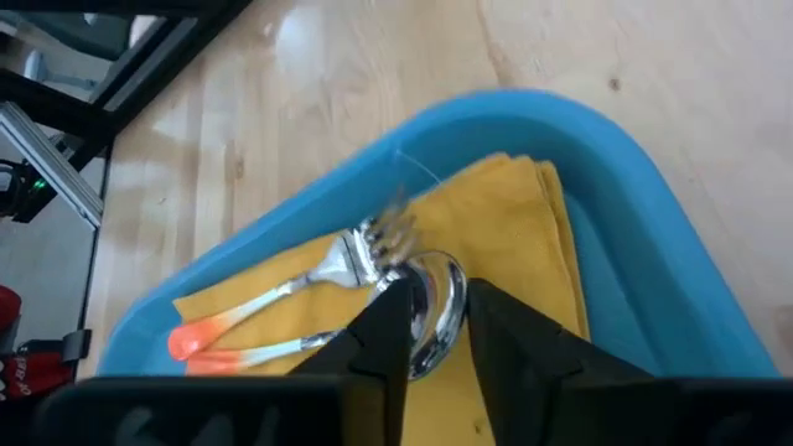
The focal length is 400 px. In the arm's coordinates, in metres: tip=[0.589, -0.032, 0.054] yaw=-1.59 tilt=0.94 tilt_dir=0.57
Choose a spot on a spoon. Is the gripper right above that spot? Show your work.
Spoon: pixel (436, 309)
Where the gripper would land: (450, 297)
Offset right in the picture ≈ -0.004 m
Offset up in the picture ≈ -0.002 m
Picture right, in the arm's axes = (cos(yaw), sin(yaw)) = (cos(-1.59), sin(-1.59)) = (-0.019, -1.000)
Picture up, in the arm's axes = (-sin(yaw), cos(yaw)) = (1.000, -0.019)
Move = offset right × picture right + offset up × picture up = -0.004 × (-0.019, -1.000) + (-0.002) × (1.000, -0.019) = (-0.002, 0.004) m
Target = tip + move = (0.589, -0.032) + (-0.002, 0.004) = (0.587, -0.028) m
Distance to move = √((-0.002)² + 0.004²) = 0.004 m
Lined up (within 0.02 m)? 0.004 < 0.02, so yes
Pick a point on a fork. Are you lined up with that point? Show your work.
Fork: pixel (310, 279)
Where the gripper would land: (450, 297)
Offset right in the picture ≈ -0.081 m
Offset up in the picture ≈ 0.021 m
Picture right, in the arm's axes = (cos(yaw), sin(yaw)) = (cos(-1.59), sin(-1.59)) = (-0.019, -1.000)
Picture up, in the arm's axes = (-sin(yaw), cos(yaw)) = (1.000, -0.019)
Move = offset right × picture right + offset up × picture up = -0.081 × (-0.019, -1.000) + 0.021 × (1.000, -0.019) = (0.023, 0.081) m
Target = tip + move = (0.589, -0.032) + (0.023, 0.081) = (0.612, 0.049) m
Distance to move = √(0.023² + 0.081²) = 0.084 m
Lined up (within 0.02 m)? 0.084 ≥ 0.02, so no
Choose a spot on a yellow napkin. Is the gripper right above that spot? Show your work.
Yellow napkin: pixel (521, 236)
Where the gripper would land: (450, 297)
Offset right in the picture ≈ 0.019 m
Offset up in the picture ≈ 0.018 m
Picture right, in the arm's axes = (cos(yaw), sin(yaw)) = (cos(-1.59), sin(-1.59)) = (-0.019, -1.000)
Picture up, in the arm's axes = (-sin(yaw), cos(yaw)) = (1.000, -0.019)
Move = offset right × picture right + offset up × picture up = 0.019 × (-0.019, -1.000) + 0.018 × (1.000, -0.019) = (0.018, -0.019) m
Target = tip + move = (0.589, -0.032) + (0.018, -0.019) = (0.607, -0.051) m
Distance to move = √(0.018² + (-0.019)²) = 0.026 m
Lined up (within 0.02 m)? 0.026 ≥ 0.02, so no
